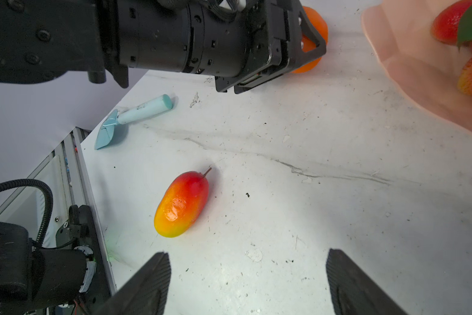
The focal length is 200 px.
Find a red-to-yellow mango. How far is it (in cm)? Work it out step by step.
Pixel: (181, 204)
Edge pixels: (164, 195), (199, 214)
Size in the image = √((199 − 164)² + (214 − 195)²) = 40 px
Actual size ≈ 4.6 cm
Depth = focal length × actual size ÷ size in the image = 200 × 4.6 ÷ 40 = 23.0 cm
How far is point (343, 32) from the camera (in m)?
0.28
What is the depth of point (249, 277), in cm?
21.2
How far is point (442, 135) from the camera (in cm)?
19.3
